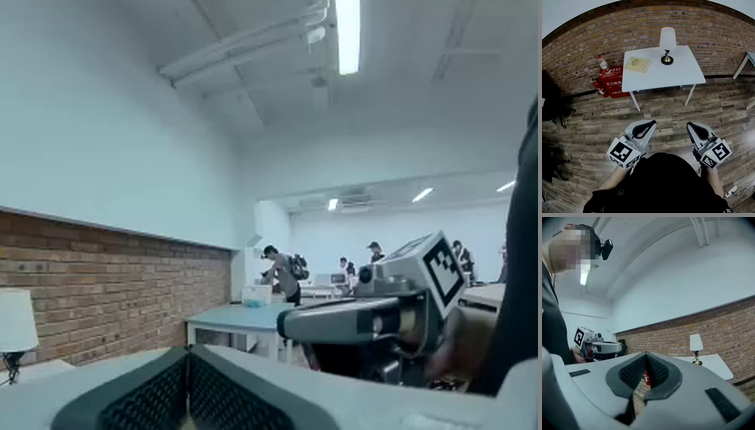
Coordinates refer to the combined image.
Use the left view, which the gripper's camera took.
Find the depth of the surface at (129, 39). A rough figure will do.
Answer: 134 cm
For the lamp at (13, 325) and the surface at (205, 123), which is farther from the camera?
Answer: The surface at (205, 123)
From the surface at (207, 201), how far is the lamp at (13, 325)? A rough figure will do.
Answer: 198 cm
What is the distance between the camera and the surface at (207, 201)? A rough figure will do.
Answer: 230 cm
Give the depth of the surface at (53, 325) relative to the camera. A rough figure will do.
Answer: 73 cm
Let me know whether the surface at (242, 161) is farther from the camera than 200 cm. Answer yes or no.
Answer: Yes
